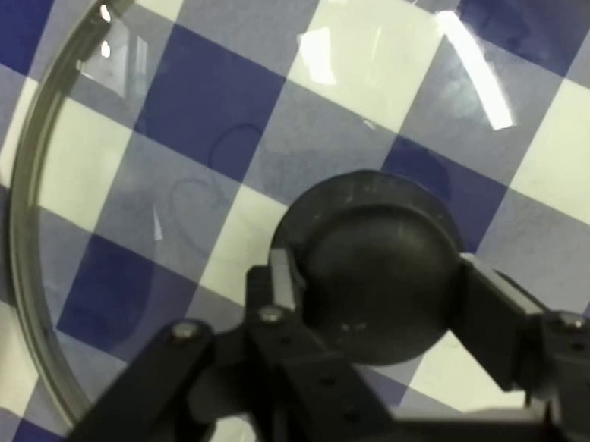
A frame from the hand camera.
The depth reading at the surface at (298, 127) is 20 centimetres.
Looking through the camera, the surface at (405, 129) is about 20 centimetres away.
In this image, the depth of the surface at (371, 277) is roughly 15 centimetres.
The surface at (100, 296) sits 21 centimetres from the camera.
